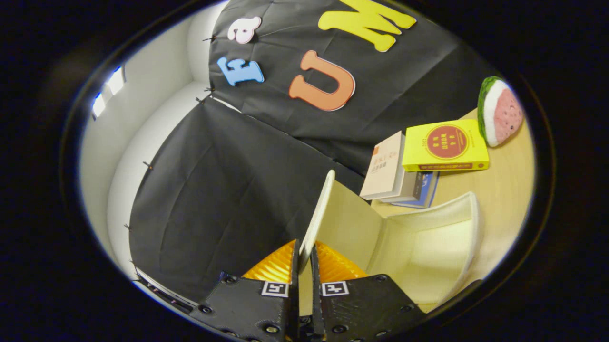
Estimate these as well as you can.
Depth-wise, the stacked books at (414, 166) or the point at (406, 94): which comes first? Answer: For the stacked books at (414, 166) versus the point at (406, 94), closer to the camera is the stacked books at (414, 166).
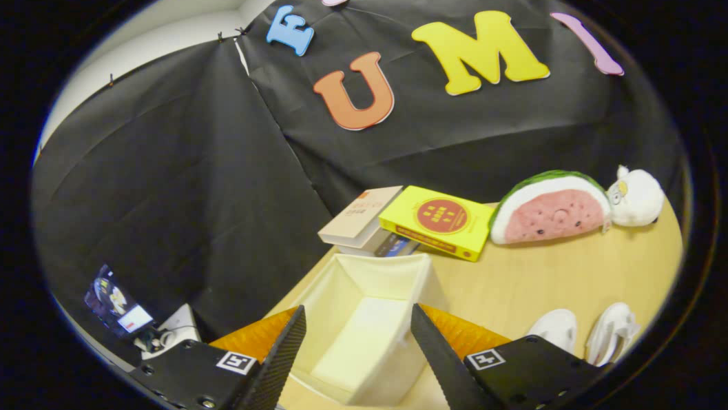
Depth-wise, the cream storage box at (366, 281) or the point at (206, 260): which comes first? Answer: For the cream storage box at (366, 281) versus the point at (206, 260), closer to the camera is the cream storage box at (366, 281).
